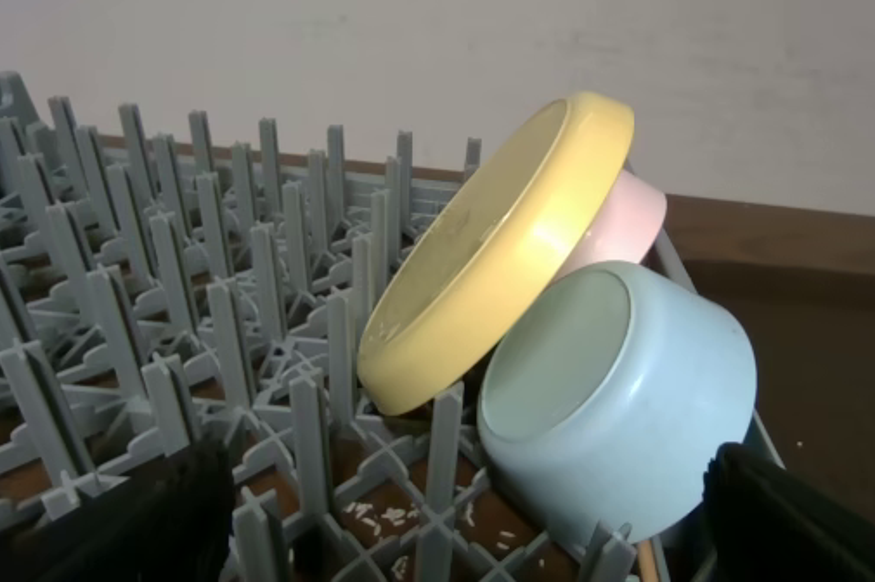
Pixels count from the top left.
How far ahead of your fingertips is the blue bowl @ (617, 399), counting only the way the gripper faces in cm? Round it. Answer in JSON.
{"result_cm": 8}
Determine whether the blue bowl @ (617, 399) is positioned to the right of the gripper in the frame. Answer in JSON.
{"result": true}
